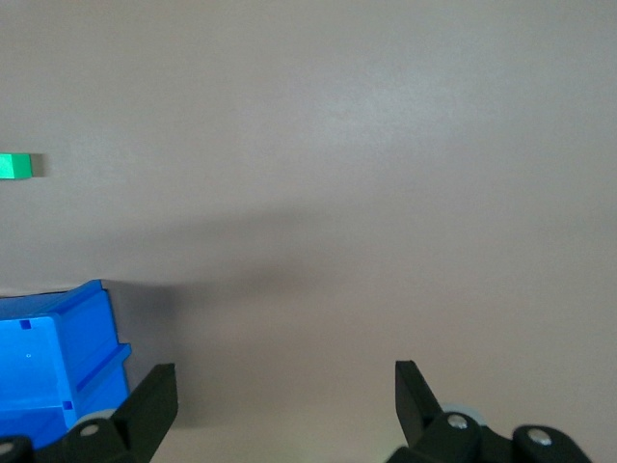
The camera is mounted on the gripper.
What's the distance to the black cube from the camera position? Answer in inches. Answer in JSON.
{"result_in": null}
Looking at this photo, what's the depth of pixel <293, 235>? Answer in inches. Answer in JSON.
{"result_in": 22.8}
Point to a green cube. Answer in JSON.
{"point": [14, 167]}
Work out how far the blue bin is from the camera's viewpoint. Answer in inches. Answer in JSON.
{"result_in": 18.8}
